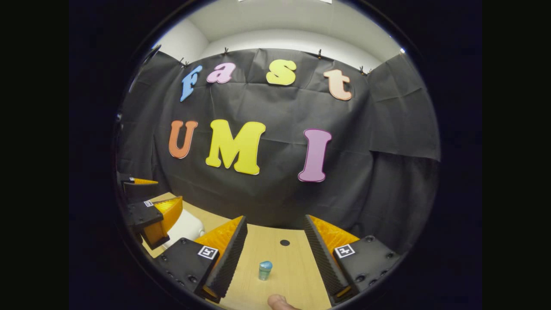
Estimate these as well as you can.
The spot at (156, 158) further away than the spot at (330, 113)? Yes
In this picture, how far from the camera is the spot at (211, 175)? 80.5 cm
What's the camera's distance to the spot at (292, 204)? 78.1 cm
